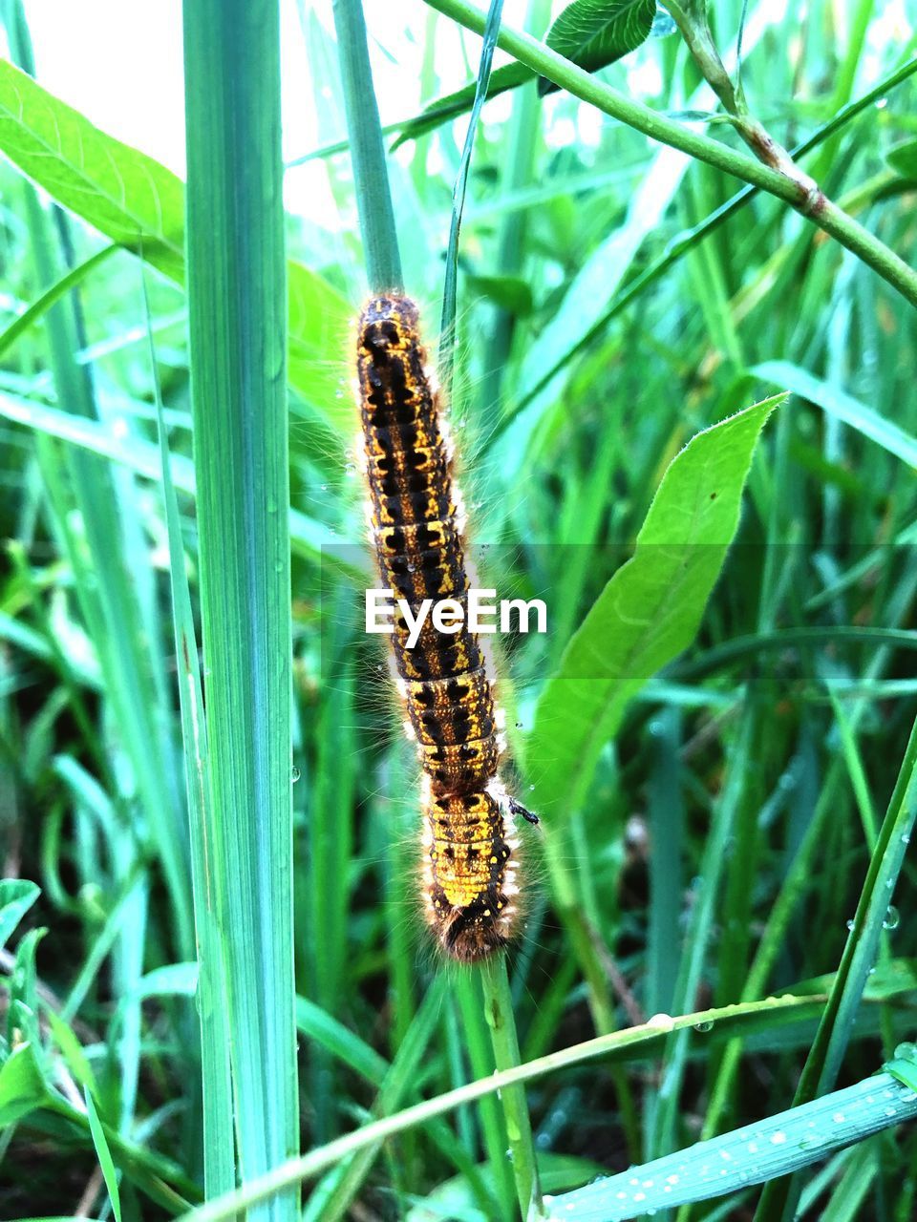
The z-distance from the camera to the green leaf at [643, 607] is 0.118m.
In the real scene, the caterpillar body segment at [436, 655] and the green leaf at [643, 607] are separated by 0.020m, point to point.
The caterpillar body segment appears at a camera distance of 0.114m.
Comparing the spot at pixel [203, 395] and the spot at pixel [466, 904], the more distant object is the spot at pixel [466, 904].
